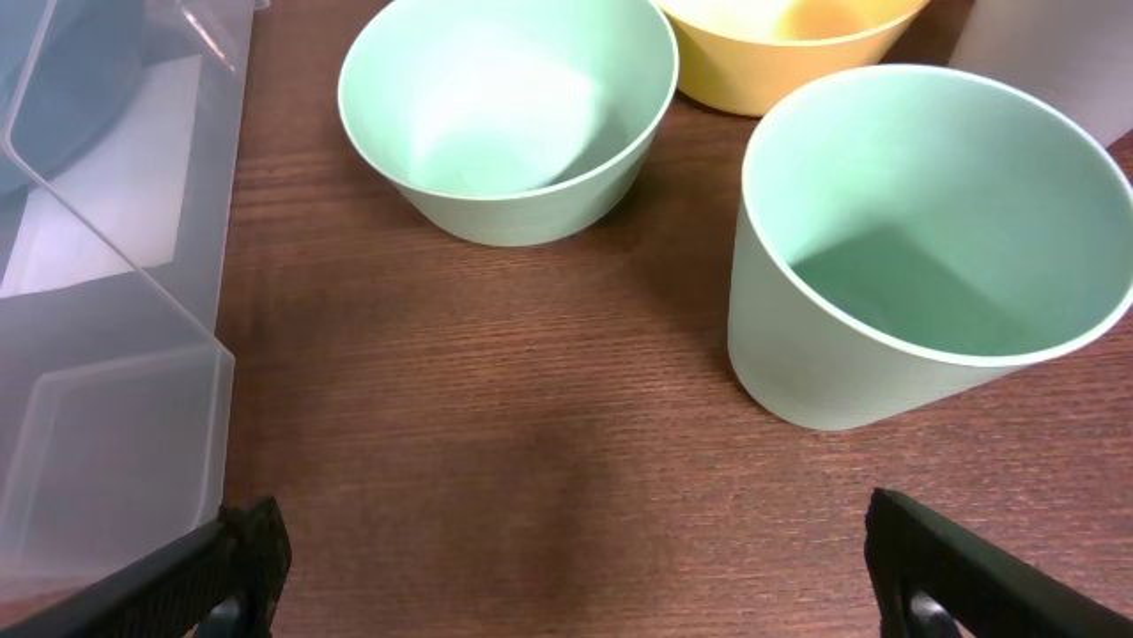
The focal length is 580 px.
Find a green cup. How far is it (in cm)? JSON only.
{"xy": [933, 264], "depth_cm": 16.6}
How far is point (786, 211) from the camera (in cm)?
16.5
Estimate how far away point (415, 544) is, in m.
0.177
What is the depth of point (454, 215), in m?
0.194
